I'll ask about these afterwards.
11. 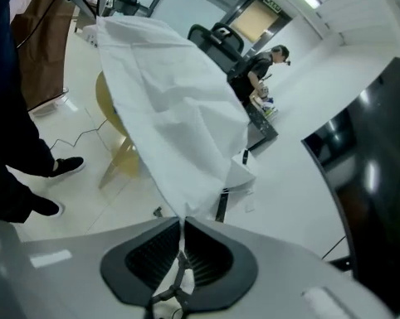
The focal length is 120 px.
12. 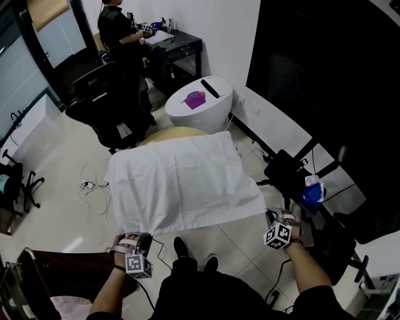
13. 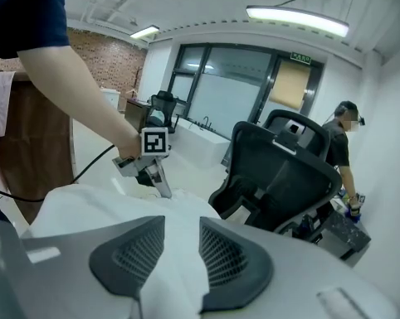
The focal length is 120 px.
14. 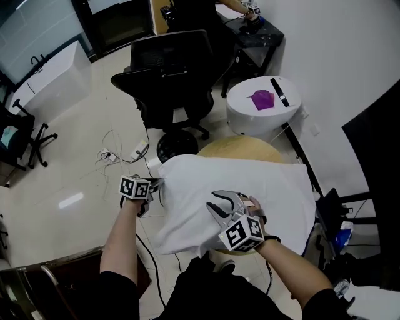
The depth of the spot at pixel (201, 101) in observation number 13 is two hundred ninety-three centimetres.
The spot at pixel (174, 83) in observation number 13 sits three hundred twenty-seven centimetres from the camera.
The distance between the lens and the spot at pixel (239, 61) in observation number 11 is seventy centimetres.
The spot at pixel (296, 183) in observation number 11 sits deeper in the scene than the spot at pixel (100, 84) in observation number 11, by fifty-seven centimetres.
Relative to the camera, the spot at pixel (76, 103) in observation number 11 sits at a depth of eighty centimetres.
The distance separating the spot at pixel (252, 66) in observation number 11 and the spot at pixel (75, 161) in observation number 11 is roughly one hundred ninety-one centimetres.
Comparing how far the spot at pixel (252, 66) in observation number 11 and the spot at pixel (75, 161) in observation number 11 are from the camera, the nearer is the spot at pixel (75, 161) in observation number 11.
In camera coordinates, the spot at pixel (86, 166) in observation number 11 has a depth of sixty-eight centimetres.
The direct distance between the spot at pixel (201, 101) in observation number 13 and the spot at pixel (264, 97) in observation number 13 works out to one hundred forty-five centimetres.
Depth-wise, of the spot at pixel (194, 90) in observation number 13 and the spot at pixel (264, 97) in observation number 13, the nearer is the spot at pixel (264, 97) in observation number 13.
